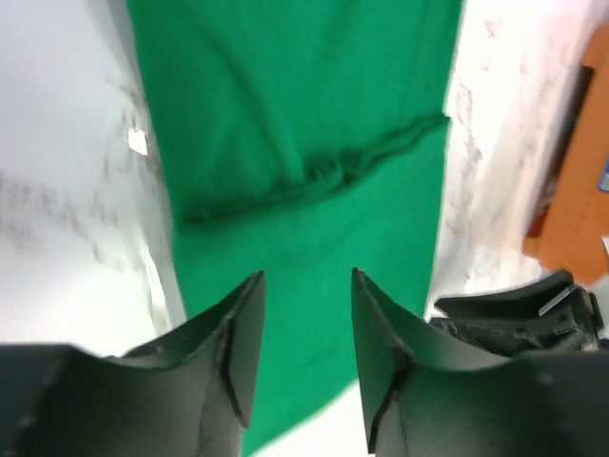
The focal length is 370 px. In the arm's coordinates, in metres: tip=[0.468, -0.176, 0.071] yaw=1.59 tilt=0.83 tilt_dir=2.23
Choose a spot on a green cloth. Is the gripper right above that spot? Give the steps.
Green cloth: pixel (301, 124)
Where the gripper would land: (242, 238)
Gap right in the image: about 0.038 m
Gap up in the image: about 0.050 m
Image right, in the arm's axes = (cos(yaw), sin(yaw)) = (cos(1.59), sin(1.59)) = (-0.019, 1.000)
Image up, in the arm's axes = (-sin(yaw), cos(yaw)) = (-1.000, -0.019)
Move = gap right * image right + gap up * image up = 0.038 * (-0.019, 1.000) + 0.050 * (-1.000, -0.019) = (-0.051, 0.037) m
Target = tip + move = (0.468, -0.176) + (-0.051, 0.037) = (0.417, -0.139) m
Length of the move = sqrt((-0.051)^2 + 0.037^2) = 0.063 m
Lined up (within 0.02 m)? 0.063 >= 0.02, so no
